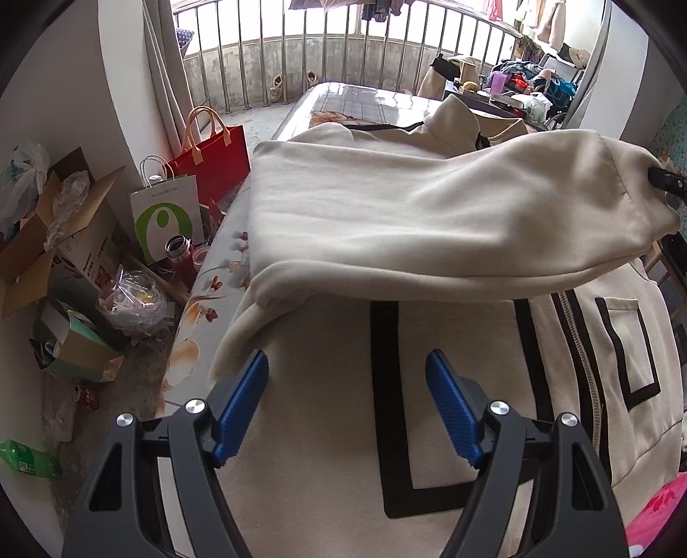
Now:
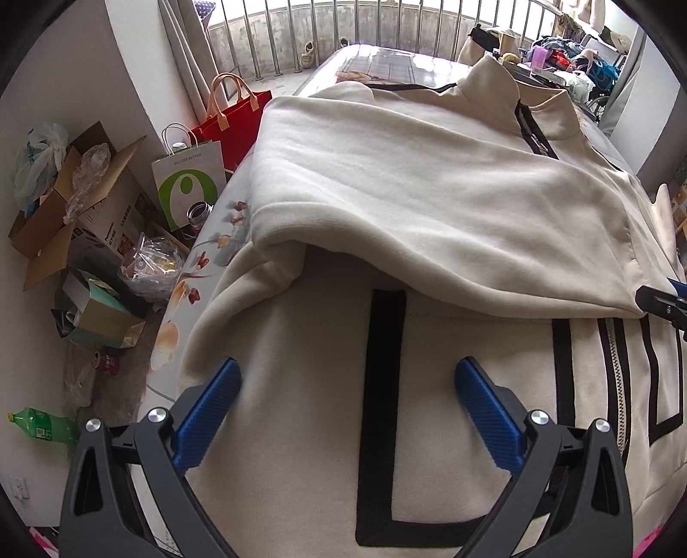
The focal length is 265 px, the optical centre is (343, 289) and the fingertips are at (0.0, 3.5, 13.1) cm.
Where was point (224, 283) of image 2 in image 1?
[244, 303]
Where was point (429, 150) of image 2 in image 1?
[399, 178]
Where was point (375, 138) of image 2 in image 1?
[349, 173]
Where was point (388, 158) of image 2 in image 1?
[360, 188]
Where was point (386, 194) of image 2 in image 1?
[357, 216]
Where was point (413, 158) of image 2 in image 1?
[384, 184]
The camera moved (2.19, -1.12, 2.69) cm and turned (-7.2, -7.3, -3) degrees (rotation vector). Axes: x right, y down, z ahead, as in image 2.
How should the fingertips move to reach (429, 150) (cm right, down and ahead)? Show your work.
Same point in image 1: (399, 178)
Lens distortion: too large to triangulate
Estimated depth ≈ 16.2 cm
Right of the camera ≈ 6.1 cm
Down from the camera ≈ -9.9 cm
From the fingertips = (right, down, depth) - fingertips = (6.1, -9.9, 16.2) - (0.0, 3.5, 13.1) = (6.1, -13.4, 3.1) cm
Between the fingers? no
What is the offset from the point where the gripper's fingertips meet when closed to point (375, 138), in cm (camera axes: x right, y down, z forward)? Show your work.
Same point in image 1: (349, 173)
Lens distortion: too large to triangulate
Estimated depth ≈ 16.3 cm
Right of the camera ≈ 2.3 cm
Down from the camera ≈ -10.6 cm
From the fingertips = (right, down, depth) - fingertips = (2.3, -10.6, 16.3) - (0.0, 3.5, 13.1) = (2.3, -14.1, 3.2) cm
Between the fingers? no
